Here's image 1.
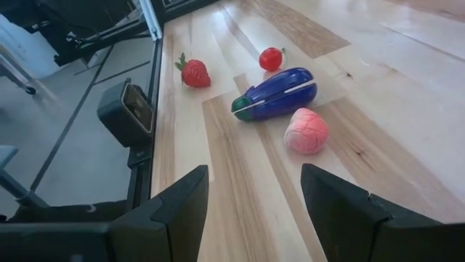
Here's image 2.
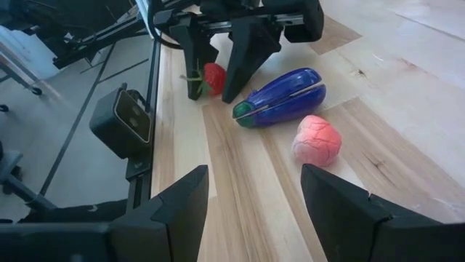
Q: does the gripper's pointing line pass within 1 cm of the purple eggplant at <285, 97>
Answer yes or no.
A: No.
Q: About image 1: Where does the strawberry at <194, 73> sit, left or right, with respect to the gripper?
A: From what I can see, left.
